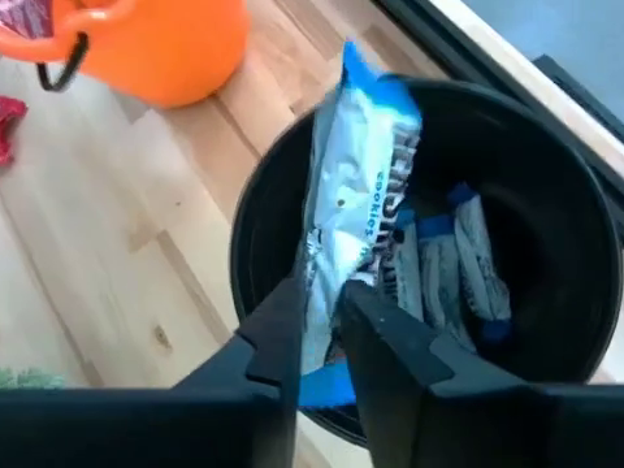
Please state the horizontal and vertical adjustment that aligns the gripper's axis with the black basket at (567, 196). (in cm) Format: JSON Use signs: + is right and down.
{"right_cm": 9.8, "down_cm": -1.0}
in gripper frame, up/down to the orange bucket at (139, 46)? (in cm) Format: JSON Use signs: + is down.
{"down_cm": -7.0}
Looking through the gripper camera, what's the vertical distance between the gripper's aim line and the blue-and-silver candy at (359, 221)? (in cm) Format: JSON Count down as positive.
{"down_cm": -2.1}
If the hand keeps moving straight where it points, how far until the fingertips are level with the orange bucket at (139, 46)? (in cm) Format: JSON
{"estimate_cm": 16.2}
